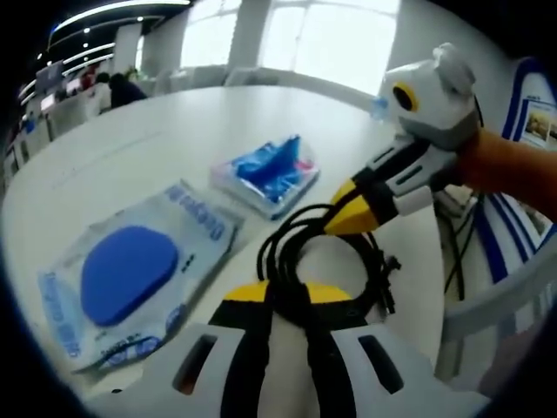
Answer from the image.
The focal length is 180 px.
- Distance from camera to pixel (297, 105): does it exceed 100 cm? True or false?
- false
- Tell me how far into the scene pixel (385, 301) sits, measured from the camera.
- 12.4 cm
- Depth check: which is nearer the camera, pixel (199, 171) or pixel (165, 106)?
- pixel (199, 171)
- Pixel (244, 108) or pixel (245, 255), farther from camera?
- pixel (244, 108)
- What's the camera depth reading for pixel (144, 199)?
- 15.5 cm
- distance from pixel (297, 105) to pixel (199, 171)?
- 66.6 cm
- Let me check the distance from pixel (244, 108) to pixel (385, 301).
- 62.4 cm
